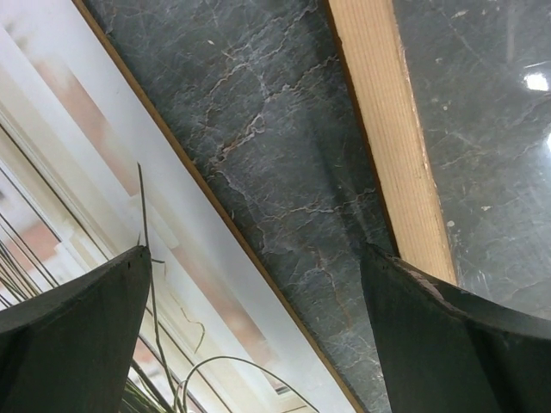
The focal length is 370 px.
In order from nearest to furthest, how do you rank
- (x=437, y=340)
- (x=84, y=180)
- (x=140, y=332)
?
(x=437, y=340) < (x=84, y=180) < (x=140, y=332)

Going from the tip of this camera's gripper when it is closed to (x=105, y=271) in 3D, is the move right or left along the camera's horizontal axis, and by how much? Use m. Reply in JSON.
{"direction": "left", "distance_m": 0.043}

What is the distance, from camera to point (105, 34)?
13.1 centimetres

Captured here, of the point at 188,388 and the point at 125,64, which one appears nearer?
the point at 125,64

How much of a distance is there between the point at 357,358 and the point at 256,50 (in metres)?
0.14

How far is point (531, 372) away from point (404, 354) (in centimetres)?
5.1

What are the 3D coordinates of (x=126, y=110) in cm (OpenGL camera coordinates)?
(-5.5, 3.6, -13.5)

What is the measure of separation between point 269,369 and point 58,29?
0.16 metres

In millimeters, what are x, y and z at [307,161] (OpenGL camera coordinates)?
(12, 17, -142)

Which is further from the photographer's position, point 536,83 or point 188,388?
point 188,388

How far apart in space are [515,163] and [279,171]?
3.35 inches

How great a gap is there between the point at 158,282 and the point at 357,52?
11.9 cm

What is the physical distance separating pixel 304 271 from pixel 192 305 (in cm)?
5.2

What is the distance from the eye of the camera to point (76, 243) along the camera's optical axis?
0.16 m

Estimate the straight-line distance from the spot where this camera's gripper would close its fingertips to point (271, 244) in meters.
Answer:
0.01

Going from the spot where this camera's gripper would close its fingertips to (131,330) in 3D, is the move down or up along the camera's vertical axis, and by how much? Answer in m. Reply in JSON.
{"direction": "down", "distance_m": 0.023}

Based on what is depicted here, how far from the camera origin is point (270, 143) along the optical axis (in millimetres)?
140

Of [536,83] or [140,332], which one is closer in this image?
[536,83]

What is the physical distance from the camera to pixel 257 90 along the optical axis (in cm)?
13.4

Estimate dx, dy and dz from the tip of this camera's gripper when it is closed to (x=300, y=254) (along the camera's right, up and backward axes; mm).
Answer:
(19, -1, -6)

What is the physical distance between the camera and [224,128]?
0.14m

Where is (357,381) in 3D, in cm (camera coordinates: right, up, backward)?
(3.8, -8.2, -17.5)

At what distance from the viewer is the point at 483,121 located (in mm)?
133

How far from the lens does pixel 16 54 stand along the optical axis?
0.13 metres

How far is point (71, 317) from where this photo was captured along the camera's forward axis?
0.274 feet

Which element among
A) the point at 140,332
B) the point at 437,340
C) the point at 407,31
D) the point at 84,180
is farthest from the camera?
the point at 140,332

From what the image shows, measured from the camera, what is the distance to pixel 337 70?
0.13 m
